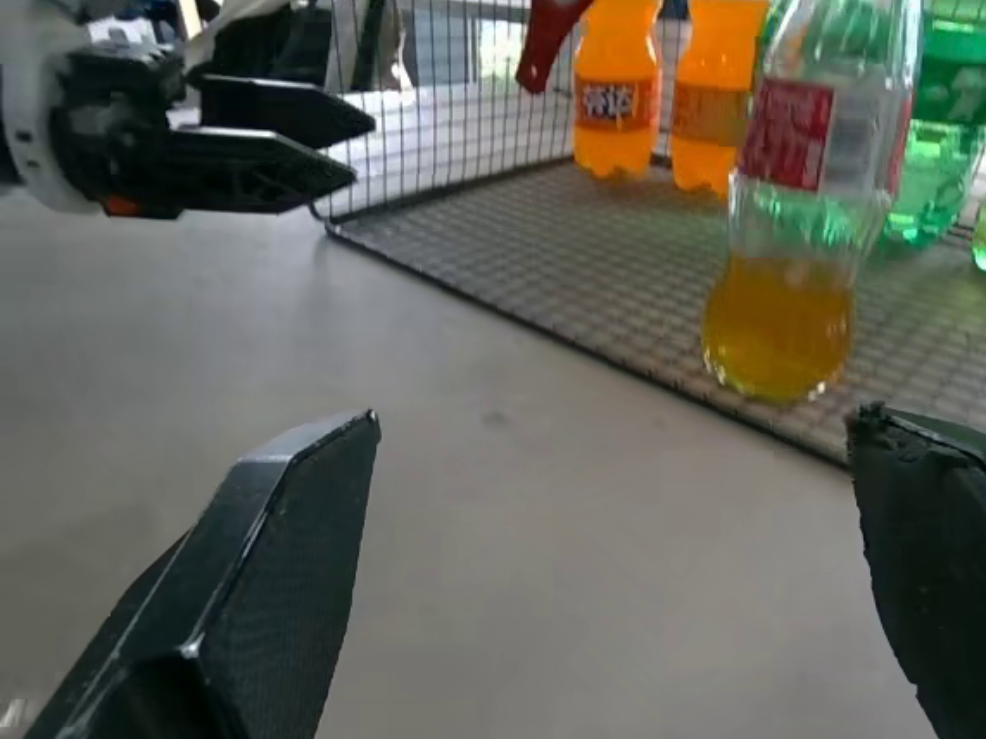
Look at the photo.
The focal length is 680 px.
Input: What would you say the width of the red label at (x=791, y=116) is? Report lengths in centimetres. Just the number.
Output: 2.5
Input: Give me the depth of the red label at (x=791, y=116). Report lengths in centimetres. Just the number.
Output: 21.3
